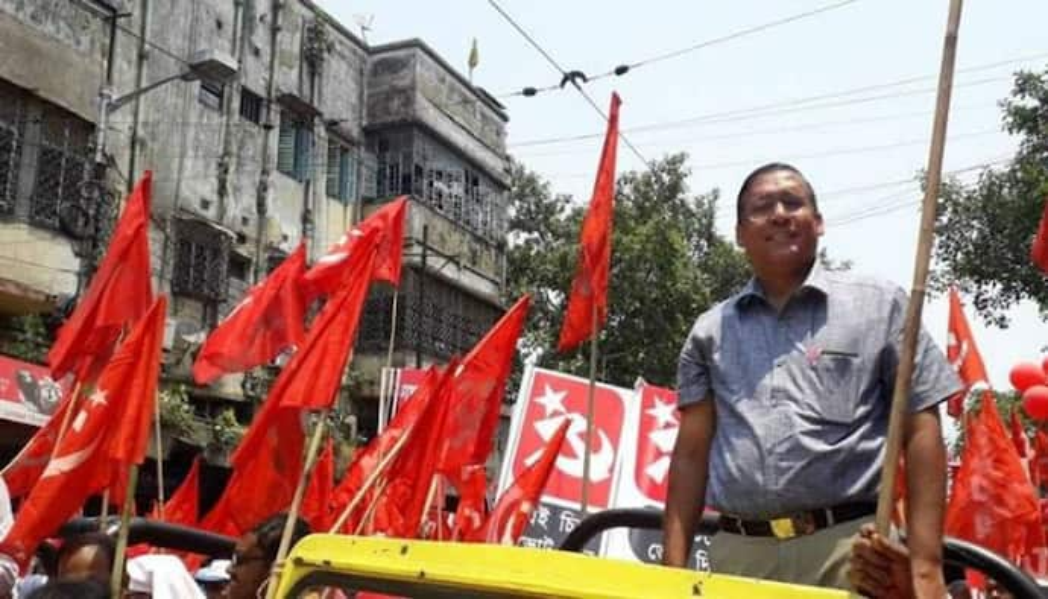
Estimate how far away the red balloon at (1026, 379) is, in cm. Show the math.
Endpoints: (1008, 377), (1047, 377)
Actual size ≈ 29.2 cm
Size in pixels = 1047 − 1008 = 39 px
Focal length ≈ 1260 px
Depth = focal length × actual size / size in pixels = 1260 × 29.2 / 39 = 943.4 cm
